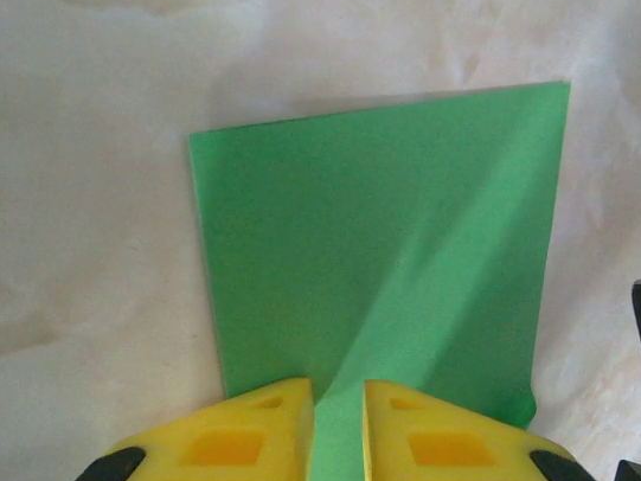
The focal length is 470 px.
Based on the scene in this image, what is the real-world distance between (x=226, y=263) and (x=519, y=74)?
78 mm

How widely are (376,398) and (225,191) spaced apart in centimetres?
4.3

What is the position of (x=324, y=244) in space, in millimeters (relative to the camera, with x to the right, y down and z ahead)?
(1, 1, 86)

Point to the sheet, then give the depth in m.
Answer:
[375, 216], 0.091 m

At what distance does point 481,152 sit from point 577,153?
4.2 cm

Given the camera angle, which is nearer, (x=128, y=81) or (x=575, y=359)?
(x=128, y=81)

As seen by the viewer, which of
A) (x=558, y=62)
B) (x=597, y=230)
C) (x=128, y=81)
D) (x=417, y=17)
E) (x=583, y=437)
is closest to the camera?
(x=128, y=81)

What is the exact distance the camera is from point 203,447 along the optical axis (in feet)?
0.234

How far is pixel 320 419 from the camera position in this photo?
9.9 centimetres

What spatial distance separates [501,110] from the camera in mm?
103

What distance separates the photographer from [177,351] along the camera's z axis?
7.6cm

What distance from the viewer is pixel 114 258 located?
0.066 meters

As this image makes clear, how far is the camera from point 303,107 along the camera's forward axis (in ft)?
0.248

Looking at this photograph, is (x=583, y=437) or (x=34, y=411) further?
(x=583, y=437)

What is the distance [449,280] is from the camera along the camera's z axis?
110 mm

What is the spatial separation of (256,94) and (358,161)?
0.92 inches

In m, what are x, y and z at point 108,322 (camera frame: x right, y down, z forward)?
(-0.031, 0.012, 0.068)

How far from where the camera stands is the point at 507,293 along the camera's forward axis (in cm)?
12.6
